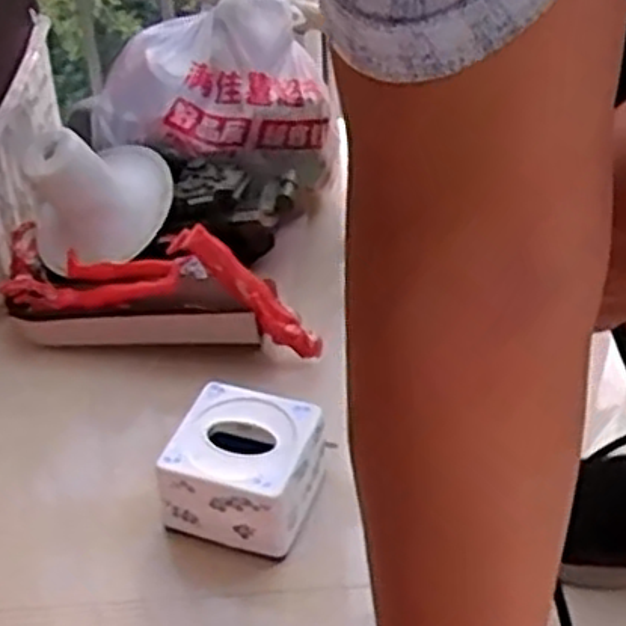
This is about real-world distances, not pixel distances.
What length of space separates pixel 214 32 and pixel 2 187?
11.42 inches

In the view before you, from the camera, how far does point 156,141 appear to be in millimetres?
1015

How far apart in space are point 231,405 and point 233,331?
6.00 inches

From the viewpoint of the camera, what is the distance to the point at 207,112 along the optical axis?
1.020 metres

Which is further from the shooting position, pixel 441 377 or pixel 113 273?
pixel 113 273

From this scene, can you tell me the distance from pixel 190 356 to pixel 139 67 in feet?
1.118

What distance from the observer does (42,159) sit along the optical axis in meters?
0.894

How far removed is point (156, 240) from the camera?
0.939 metres

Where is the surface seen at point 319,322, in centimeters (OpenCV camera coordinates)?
(0.7, 1.1, 113.2)

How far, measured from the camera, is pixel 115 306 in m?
0.901

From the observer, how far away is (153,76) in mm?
1017

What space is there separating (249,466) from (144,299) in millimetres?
244

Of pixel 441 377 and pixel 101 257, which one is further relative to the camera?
pixel 101 257

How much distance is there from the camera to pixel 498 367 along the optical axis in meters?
0.294

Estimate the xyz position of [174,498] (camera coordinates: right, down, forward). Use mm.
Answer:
(-110, 147, 734)

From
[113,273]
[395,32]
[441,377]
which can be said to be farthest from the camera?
[113,273]

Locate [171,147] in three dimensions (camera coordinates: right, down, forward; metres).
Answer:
(-0.156, -0.182, 1.019)

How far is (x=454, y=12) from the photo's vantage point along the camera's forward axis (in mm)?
215

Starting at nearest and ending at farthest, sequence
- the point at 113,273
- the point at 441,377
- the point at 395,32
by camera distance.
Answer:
the point at 395,32, the point at 441,377, the point at 113,273

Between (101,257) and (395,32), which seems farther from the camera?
(101,257)

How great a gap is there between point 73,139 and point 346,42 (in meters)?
0.720

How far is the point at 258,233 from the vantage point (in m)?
0.936

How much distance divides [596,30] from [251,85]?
2.688 feet
